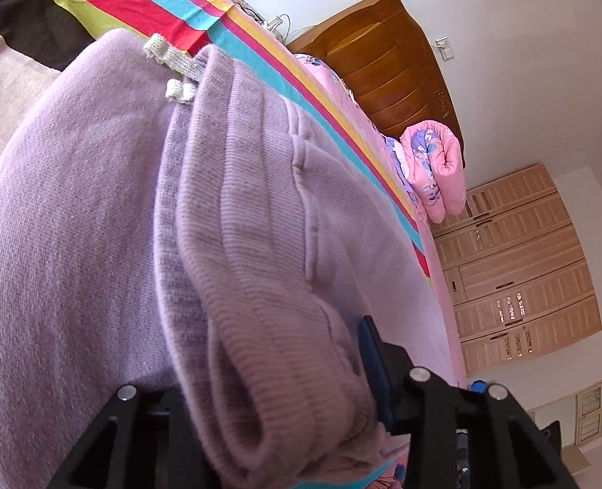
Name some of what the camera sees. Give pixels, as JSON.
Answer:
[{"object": "drawstring", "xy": [173, 66]}]

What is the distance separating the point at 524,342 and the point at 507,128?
216.6 centimetres

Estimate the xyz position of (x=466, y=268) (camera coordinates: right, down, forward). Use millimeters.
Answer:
(1790, 243, 2556)

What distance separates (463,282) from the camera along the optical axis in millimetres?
2559

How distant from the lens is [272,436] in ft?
0.203

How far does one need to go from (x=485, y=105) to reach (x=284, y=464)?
2.338 m

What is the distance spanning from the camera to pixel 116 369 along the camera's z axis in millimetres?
83

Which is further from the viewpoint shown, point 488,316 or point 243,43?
point 488,316

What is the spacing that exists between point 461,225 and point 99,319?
315.6 cm

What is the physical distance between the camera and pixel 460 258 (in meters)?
2.614

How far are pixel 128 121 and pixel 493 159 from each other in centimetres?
289.4

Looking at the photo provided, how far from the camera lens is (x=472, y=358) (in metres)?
2.350

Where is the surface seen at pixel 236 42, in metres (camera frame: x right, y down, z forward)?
(-0.078, -0.239, 0.248)

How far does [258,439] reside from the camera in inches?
2.50

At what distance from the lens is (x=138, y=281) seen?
101mm

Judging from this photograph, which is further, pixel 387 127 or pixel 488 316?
pixel 488 316

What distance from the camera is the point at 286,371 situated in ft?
0.252

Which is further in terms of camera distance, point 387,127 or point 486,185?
point 486,185
